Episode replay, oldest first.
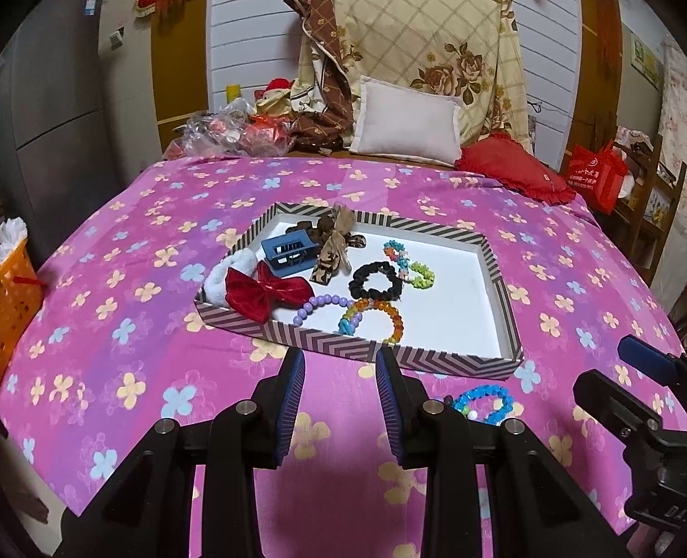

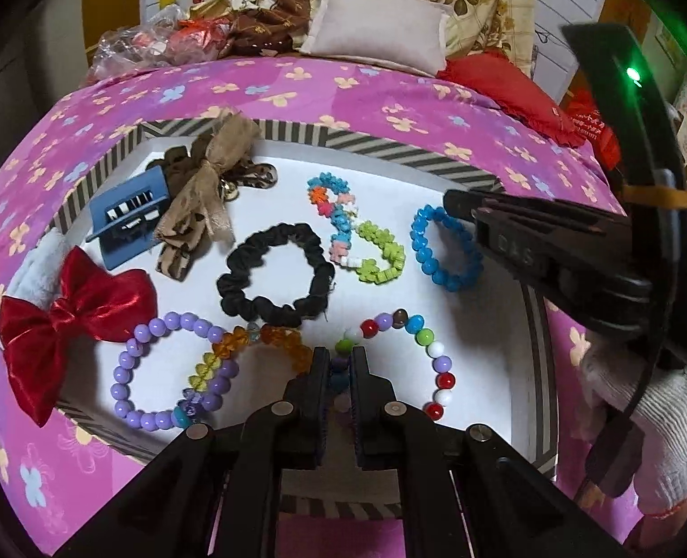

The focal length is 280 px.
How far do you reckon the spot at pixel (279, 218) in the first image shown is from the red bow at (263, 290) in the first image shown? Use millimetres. 198
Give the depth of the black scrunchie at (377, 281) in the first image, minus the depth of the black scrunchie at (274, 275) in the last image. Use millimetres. 180
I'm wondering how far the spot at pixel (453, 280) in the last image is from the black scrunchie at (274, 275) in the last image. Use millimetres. 109
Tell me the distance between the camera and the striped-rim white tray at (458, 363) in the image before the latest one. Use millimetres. 221
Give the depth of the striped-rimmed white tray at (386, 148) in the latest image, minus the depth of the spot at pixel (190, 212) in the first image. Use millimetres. -281
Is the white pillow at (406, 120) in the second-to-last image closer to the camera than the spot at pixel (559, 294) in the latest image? No.
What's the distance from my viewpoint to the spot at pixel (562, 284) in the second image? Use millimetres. 63
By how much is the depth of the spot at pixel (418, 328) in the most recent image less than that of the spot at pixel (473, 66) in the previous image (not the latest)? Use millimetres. 604
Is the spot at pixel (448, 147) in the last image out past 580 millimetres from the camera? No.
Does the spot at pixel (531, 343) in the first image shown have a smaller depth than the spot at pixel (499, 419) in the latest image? No.
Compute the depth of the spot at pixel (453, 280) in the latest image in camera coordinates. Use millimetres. 165
